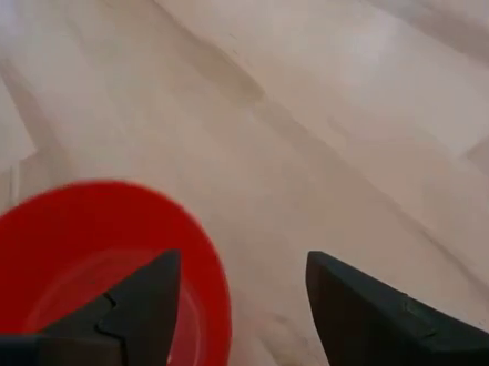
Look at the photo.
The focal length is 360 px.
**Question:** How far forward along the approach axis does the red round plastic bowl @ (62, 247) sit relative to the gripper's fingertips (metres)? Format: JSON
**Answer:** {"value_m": 0.056}

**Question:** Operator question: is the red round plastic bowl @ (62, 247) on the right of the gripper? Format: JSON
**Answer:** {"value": false}

